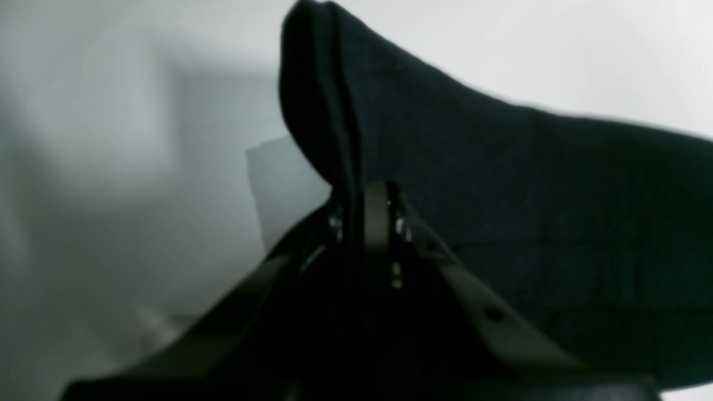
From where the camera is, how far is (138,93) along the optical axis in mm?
196

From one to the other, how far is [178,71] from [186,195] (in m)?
0.083

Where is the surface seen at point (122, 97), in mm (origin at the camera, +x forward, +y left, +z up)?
(195, 157, 69)

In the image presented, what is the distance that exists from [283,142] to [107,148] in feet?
0.366

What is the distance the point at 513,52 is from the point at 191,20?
0.222m

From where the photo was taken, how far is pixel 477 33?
0.213m

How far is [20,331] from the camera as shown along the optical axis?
0.175m

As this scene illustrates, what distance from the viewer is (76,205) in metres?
0.186

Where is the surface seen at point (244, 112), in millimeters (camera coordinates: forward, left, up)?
(195, 76, 59)

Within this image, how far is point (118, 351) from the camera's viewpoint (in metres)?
0.178

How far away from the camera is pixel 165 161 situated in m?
0.190

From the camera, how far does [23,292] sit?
0.179 m

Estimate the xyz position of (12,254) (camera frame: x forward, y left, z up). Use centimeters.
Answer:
(18.2, 21.6, -3.2)

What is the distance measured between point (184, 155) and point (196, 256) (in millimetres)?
64

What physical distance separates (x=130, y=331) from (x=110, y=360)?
0.020 metres

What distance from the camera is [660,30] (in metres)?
0.212

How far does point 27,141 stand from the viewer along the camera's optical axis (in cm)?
19.0

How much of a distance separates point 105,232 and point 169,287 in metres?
0.054
